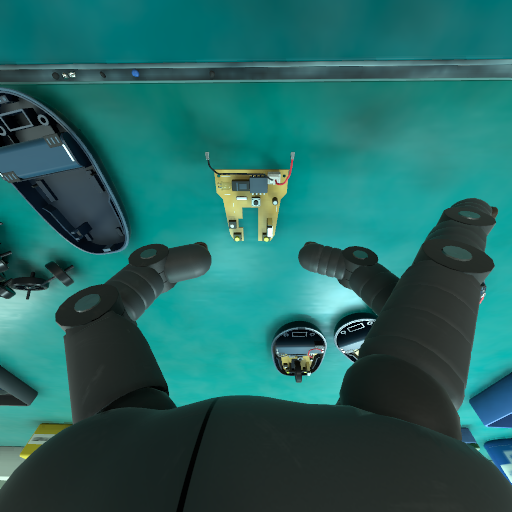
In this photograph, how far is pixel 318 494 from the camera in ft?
0.078

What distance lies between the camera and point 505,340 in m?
0.253

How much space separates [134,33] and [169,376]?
1.209 feet

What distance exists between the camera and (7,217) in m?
0.171

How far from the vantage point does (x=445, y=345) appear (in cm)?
4.3

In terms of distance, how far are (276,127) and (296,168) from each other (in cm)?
2.7

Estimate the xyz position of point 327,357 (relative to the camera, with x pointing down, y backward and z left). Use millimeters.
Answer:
(131, -284, -93)

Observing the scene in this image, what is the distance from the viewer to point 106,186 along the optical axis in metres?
0.143

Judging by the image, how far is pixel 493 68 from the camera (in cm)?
11.4

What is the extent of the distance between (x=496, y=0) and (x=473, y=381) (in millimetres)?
417

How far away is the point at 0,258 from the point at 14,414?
496 millimetres

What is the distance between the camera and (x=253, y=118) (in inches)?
5.04

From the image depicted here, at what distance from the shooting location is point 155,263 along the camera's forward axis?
0.104m

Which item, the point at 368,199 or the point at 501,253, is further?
the point at 501,253

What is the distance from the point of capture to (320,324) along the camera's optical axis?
0.243 metres

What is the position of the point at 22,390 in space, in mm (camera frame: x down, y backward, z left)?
(211, -344, 366)

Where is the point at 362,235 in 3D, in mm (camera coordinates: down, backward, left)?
(-16, -173, -84)

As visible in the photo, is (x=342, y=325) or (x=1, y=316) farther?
(x=1, y=316)

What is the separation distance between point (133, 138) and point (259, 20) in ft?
0.303

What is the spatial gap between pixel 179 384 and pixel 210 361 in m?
0.093

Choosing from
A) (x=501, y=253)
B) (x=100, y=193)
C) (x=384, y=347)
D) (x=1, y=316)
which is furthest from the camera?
(x=1, y=316)

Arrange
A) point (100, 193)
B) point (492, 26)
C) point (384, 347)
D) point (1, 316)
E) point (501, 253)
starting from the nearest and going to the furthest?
point (384, 347)
point (492, 26)
point (100, 193)
point (501, 253)
point (1, 316)

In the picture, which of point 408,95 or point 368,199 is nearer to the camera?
point 408,95
